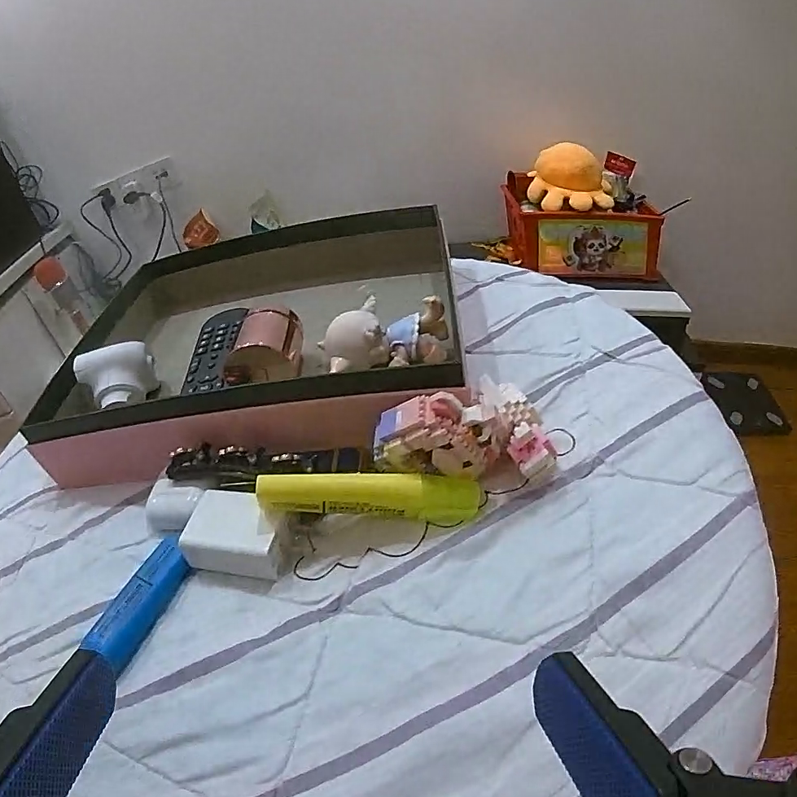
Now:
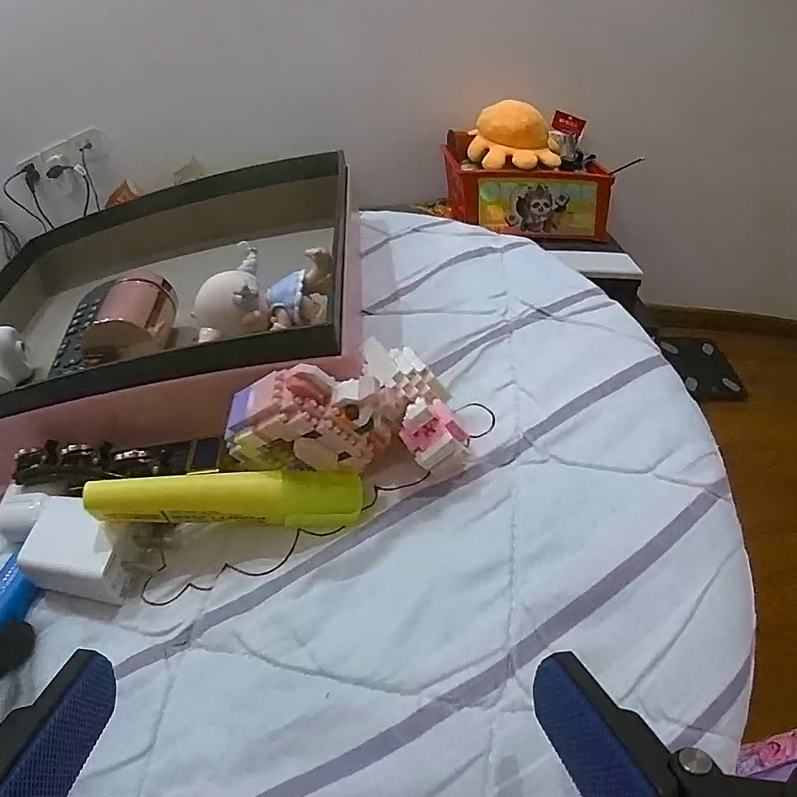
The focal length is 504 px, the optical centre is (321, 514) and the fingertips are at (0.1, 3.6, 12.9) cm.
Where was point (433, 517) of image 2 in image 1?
[532, 515]
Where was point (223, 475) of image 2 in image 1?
[375, 475]
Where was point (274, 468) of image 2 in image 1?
[413, 472]
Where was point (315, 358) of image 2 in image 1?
[443, 388]
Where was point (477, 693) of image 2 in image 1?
[570, 642]
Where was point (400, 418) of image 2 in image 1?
[508, 437]
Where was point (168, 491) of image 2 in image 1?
[332, 485]
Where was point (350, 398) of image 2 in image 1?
[476, 419]
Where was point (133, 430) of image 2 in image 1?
[274, 439]
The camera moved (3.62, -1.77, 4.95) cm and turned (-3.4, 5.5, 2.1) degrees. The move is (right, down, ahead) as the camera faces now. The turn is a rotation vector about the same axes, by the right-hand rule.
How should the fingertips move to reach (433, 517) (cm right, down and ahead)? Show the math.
Match in image 1: (532, 515)
Lens distortion: too large to triangulate
Depth ≈ 18.0 cm
Right of the camera = (x − centre x) × depth ÷ focal length = (433 − 321) × 18.0 ÷ 504 = 4.0 cm
Down from the camera = (y − centre y) × depth ÷ focal length = (517 − 514) × 18.0 ÷ 504 = 0.1 cm
From the fingertips = (right, down, depth) − fingertips = (4.0, 0.1, 18.0) − (0.1, 3.6, 12.9) = (3.9, -3.5, 5.1) cm
Between the fingers? no
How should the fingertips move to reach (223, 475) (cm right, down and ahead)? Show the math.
Match in image 1: (375, 475)
Lens distortion: small
With the camera's turn undone = (375, 475) rotated by (3.4, -5.5, -2.1) degrees = (325, 444)
Parallax in x = 325 − 223 = 102 px
Pixels from centre = 325 − 321 = 4 px
Depth = (focal length × move right − pixels from centre × move ahead) ÷ parallax = (504 × 3.62 − 4 × 4.95) ÷ 102 = (1824.48 − 19.8) ÷ 102 = 1804.68 ÷ 102 = 17.7 cm
Right of the camera = (x − centre x) × depth ÷ focal length = (223 − 321) × 17.7 ÷ 504 = -3.4 cm
Down from the camera = (y − centre y) × depth ÷ focal length = (475 − 514) × 17.7 ÷ 504 = -1.4 cm
From the fingertips = (right, down, depth) − fingertips = (-3.4, -1.4, 17.7) − (0.1, 3.6, 12.9) = (-3.5, -5.0, 4.8) cm
Between the fingers? no
